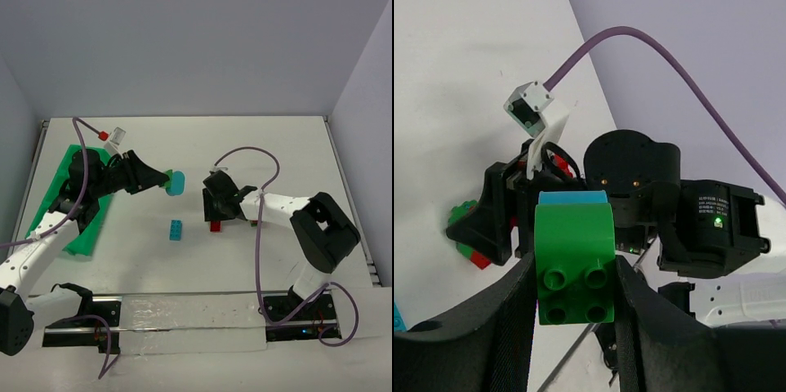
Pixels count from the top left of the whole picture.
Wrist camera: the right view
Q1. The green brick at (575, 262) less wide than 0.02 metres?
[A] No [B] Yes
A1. A

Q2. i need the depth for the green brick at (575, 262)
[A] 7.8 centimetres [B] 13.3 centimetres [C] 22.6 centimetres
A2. B

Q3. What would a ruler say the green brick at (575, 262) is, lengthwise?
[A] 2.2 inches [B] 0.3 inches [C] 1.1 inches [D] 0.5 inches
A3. A

